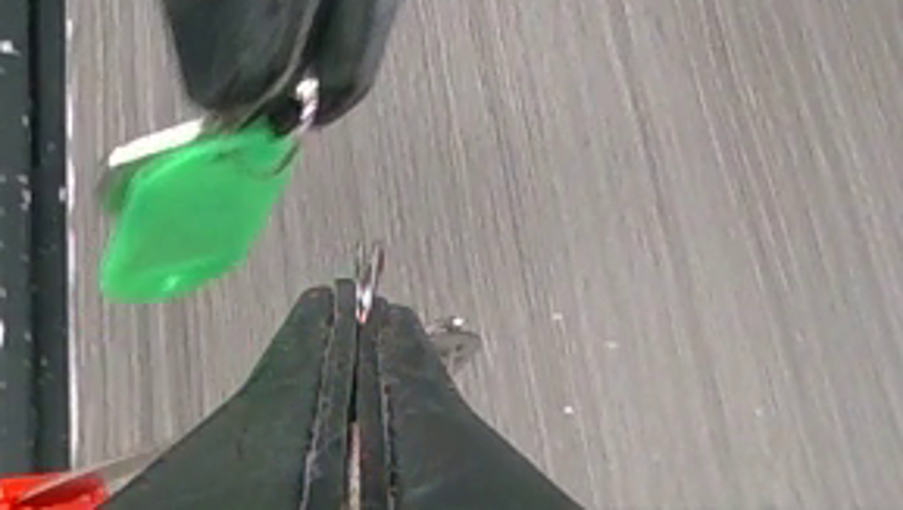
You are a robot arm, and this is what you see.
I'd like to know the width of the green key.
1.9 cm
